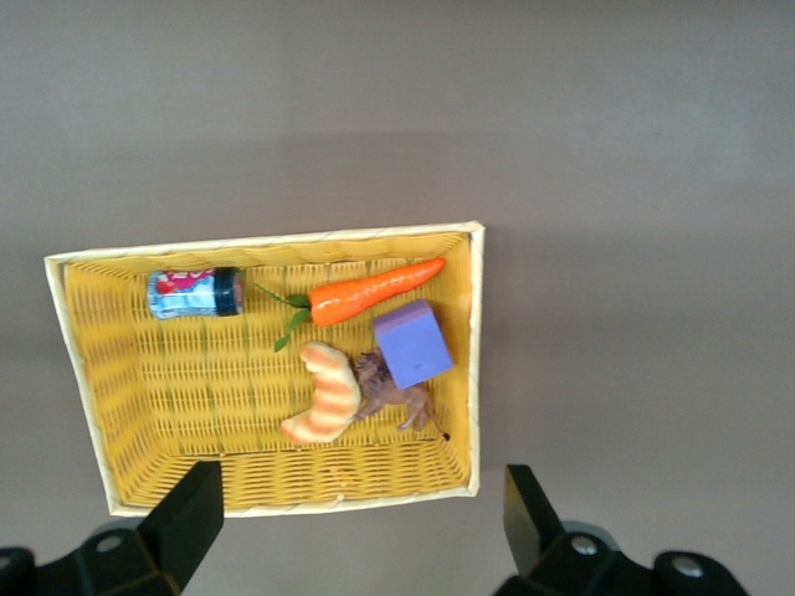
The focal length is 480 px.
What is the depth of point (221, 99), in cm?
45.6
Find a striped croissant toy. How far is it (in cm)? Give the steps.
Pixel: (338, 396)
Opposite edges: (313, 441), (336, 351)
Apparent size = √((336 - 313)² + (441 - 351)²) = 93 px
Physical size ≈ 10.1 cm
Distance from the camera = focal length · physical size / apparent size = 480 · 10.1 / 93 = 52.1 cm
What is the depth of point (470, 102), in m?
0.471
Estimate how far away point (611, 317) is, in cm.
53.9
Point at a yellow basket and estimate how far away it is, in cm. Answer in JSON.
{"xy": [180, 391], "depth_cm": 52.3}
